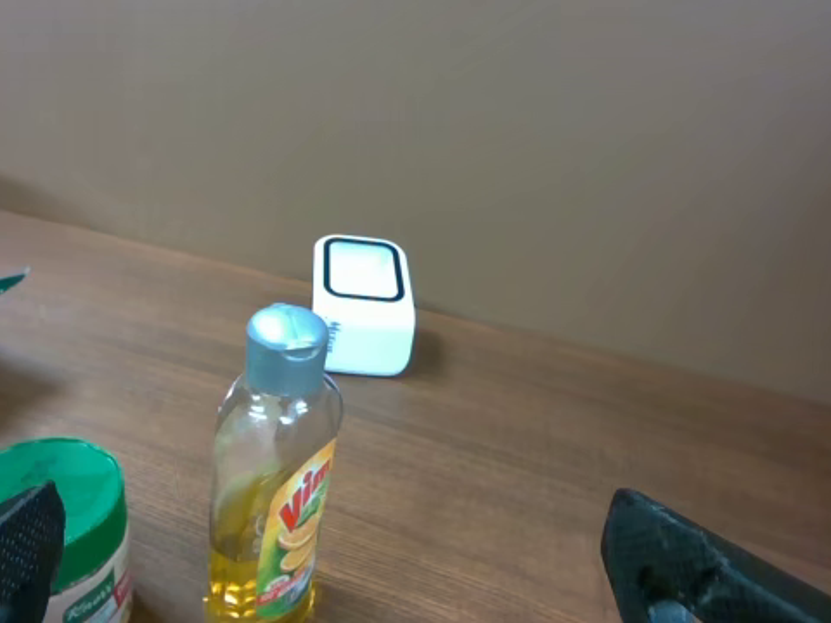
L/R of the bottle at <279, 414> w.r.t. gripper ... Left.
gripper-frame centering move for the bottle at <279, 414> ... 21 millimeters left, 52 millimeters down.
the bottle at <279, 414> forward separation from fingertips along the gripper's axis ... 103 millimeters.
